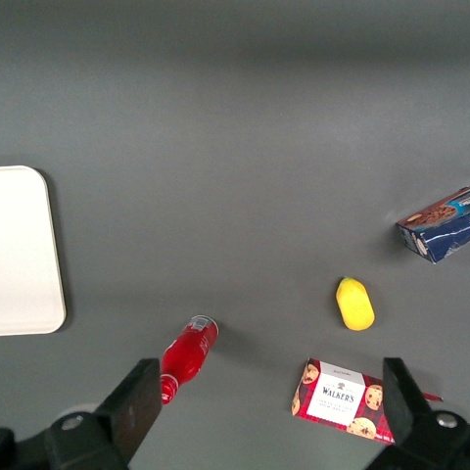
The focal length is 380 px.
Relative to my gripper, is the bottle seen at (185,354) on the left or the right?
left
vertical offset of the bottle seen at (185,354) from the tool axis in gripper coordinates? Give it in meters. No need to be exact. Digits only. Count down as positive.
0.15
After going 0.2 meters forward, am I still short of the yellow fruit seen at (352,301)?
Yes.
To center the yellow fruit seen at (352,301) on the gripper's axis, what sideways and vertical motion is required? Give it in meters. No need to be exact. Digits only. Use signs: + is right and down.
0.10, 0.10
